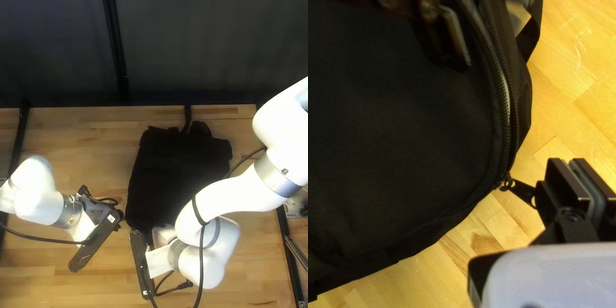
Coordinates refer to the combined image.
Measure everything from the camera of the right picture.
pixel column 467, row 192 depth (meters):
0.193
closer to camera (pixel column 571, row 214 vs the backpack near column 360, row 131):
pixel column 571, row 214
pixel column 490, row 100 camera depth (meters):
0.182
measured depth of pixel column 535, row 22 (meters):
0.267
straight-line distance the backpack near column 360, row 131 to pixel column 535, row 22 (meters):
0.177
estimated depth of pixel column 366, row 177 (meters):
0.208
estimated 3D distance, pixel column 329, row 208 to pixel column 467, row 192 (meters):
0.101
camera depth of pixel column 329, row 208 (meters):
0.210
